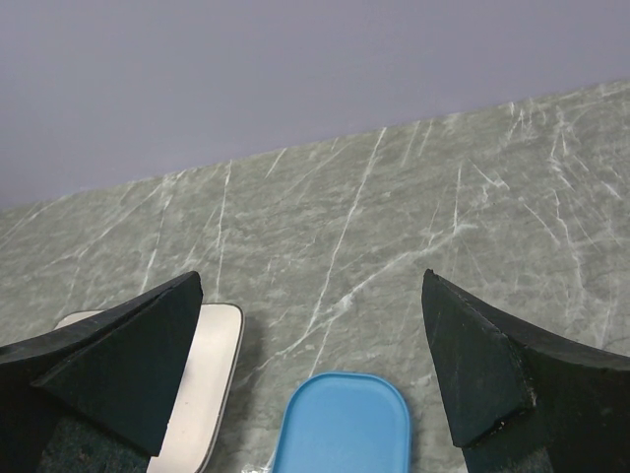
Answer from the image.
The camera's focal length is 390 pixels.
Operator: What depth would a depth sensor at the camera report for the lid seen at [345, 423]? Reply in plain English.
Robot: 29.9cm or so.
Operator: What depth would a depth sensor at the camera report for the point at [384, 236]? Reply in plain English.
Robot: 41.3cm or so.
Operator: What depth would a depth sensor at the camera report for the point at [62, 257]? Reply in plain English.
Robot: 58.0cm or so.
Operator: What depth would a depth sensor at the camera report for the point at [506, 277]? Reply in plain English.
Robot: 34.1cm or so.
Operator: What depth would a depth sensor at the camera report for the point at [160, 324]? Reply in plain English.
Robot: 11.4cm or so.
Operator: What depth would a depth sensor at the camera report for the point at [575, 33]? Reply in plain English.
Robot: 42.4cm or so.
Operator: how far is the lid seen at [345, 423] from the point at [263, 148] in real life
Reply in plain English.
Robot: It's about 41.5cm.
